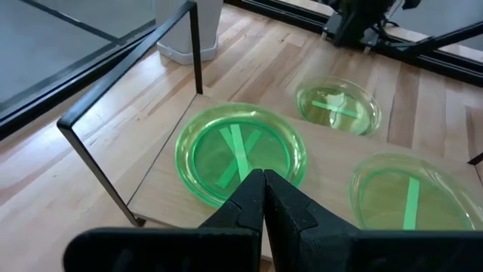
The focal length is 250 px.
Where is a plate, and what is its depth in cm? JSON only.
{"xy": [237, 139], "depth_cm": 32.4}
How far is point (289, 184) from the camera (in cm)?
8.9
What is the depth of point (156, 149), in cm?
36.0
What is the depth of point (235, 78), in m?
0.48
